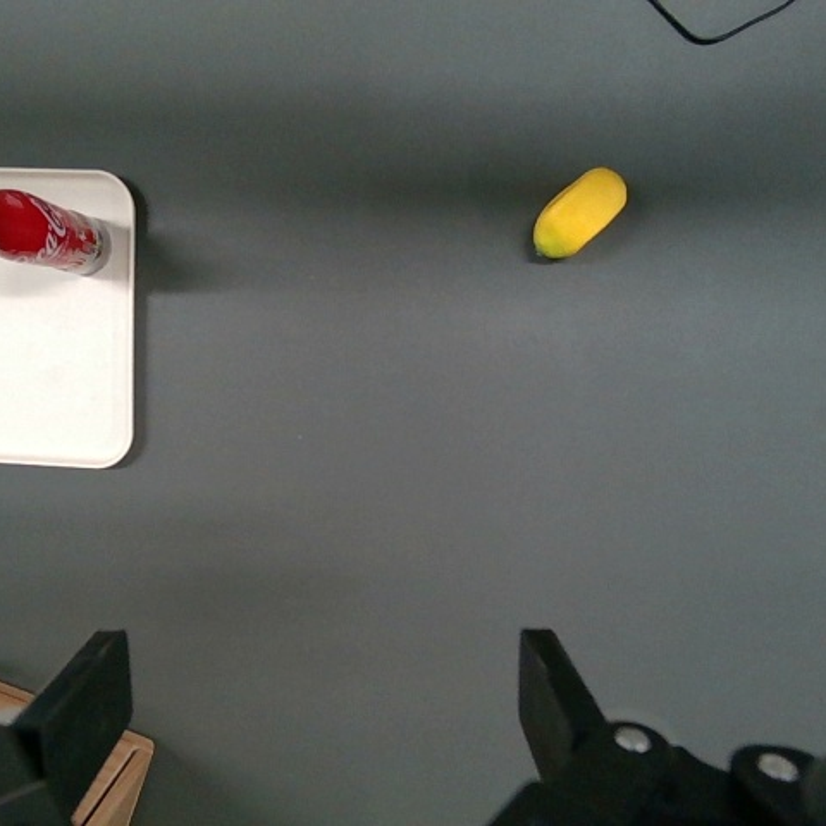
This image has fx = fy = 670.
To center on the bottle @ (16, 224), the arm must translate left.
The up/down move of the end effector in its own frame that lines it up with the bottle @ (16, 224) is 0.145 meters up.
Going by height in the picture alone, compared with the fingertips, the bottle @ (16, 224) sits higher.
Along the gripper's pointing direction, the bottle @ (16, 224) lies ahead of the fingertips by 0.324 meters.
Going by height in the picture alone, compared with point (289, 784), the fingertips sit higher.
